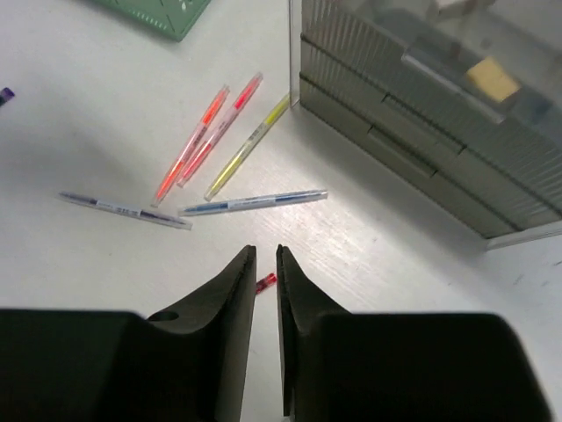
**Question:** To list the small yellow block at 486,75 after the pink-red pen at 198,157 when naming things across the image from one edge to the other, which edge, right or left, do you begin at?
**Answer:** Left

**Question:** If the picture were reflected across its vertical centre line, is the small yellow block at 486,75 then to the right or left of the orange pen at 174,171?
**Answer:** Left

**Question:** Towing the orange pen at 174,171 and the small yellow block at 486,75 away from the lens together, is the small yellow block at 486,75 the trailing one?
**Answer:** Yes

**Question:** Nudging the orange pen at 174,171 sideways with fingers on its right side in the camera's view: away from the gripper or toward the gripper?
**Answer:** Away from the gripper

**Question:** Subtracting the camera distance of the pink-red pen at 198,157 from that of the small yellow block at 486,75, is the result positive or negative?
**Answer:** Negative

